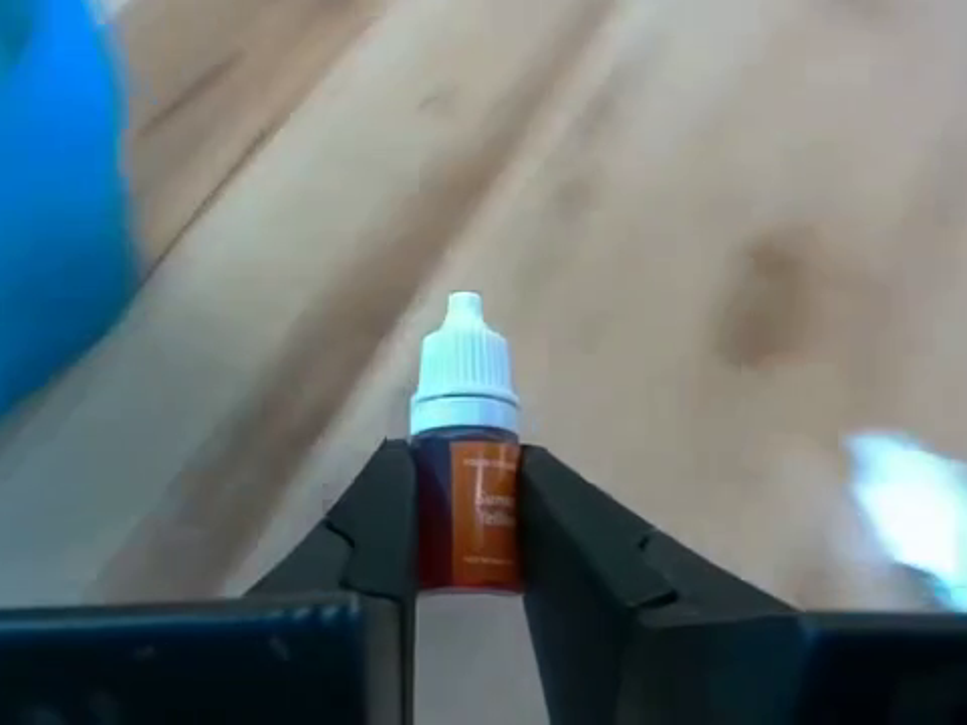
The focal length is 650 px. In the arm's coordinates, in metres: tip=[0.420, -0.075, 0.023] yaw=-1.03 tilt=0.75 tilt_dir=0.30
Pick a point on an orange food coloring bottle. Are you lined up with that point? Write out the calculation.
Orange food coloring bottle: pixel (468, 484)
Where the gripper would land, going straight down: (463, 494)
Offset right in the image ≈ -0.007 m
Offset up in the image ≈ -0.004 m
Image right, in the arm's axes = (cos(yaw), sin(yaw)) = (cos(-1.03), sin(-1.03)) = (0.515, -0.857)
Image up, in the arm's axes = (-sin(yaw), cos(yaw)) = (0.857, 0.515)
Move = offset right * image right + offset up * image up = -0.007 * (0.515, -0.857) + (-0.004) * (0.857, 0.515) = (-0.007, 0.004) m
New position = tip + move = (0.420, -0.075) + (-0.007, 0.004) = (0.413, -0.071) m
Distance to move = sqrt((-0.007)^2 + 0.004^2) = 0.008 m
Lined up (within 0.02 m)? 0.008 < 0.02, so yes
